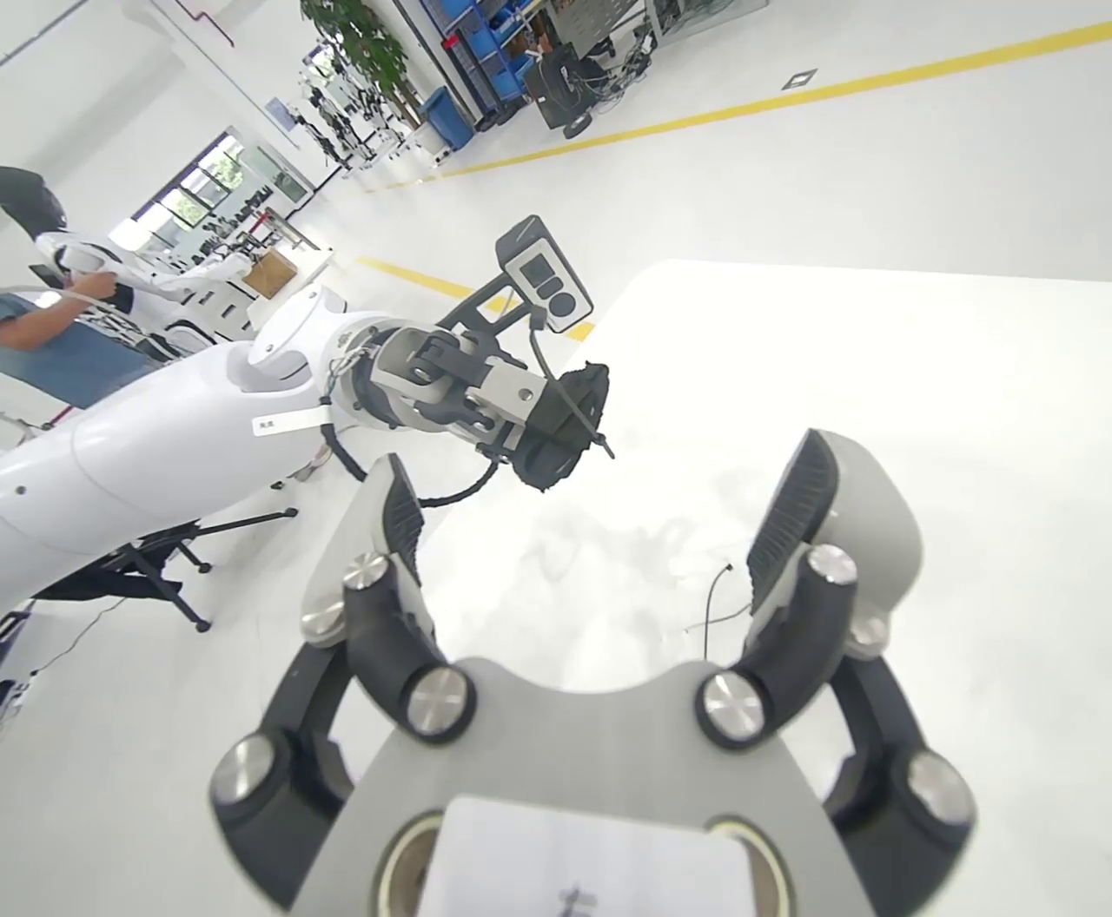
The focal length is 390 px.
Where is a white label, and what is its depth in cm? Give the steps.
Pixel: (499, 858)
Opposite edges: (433, 856), (747, 856)
Apparent size = 747 − 433 = 314 px
Physical size ≈ 3.7 cm
Depth = focal length × physical size ÷ apparent size = 390 × 3.7 ÷ 314 = 4.6 cm
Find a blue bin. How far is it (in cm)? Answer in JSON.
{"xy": [441, 113], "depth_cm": 440.6}
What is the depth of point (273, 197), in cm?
510.9
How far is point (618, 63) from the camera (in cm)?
327.8
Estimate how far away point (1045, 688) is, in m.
0.203
